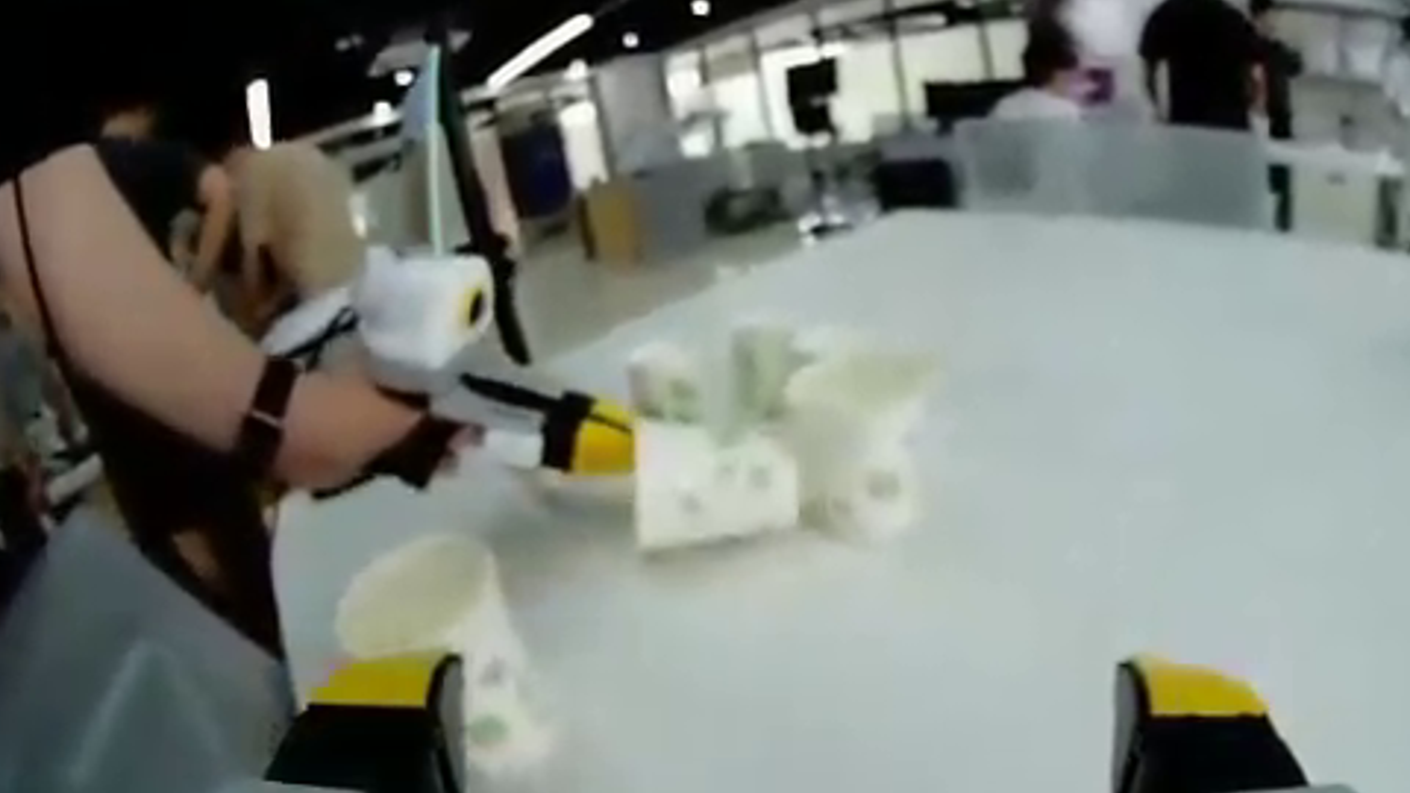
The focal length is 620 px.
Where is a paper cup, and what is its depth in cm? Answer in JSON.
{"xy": [703, 486], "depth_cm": 31.5}
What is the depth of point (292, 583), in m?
0.359
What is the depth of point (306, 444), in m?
0.263
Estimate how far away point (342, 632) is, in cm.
18.2
